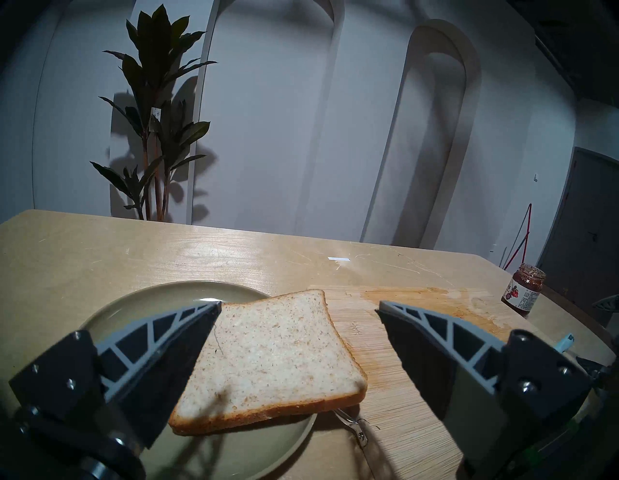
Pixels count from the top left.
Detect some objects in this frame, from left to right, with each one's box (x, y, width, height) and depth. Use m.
- green plate: [84, 281, 233, 199], 0.123 m
- green potted plant: [91, 4, 125, 217], 0.892 m
- slice of bread: [169, 290, 198, 145], 0.167 m
- wooden cutting board: [318, 286, 233, 193], 0.135 m
- metal utensil: [333, 409, 35, 39], 0.153 m
- glass jam jar: [501, 263, 45, 53], 0.338 m

